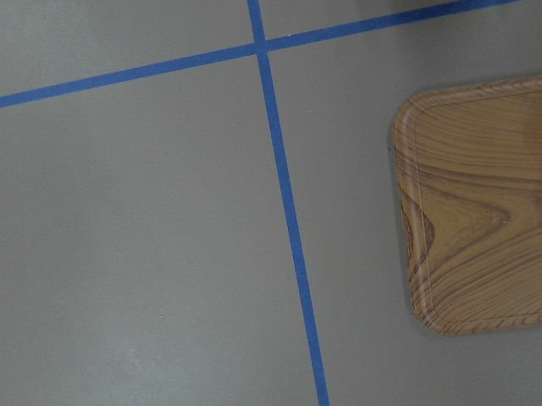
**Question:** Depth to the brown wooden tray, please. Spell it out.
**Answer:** thirty-four centimetres

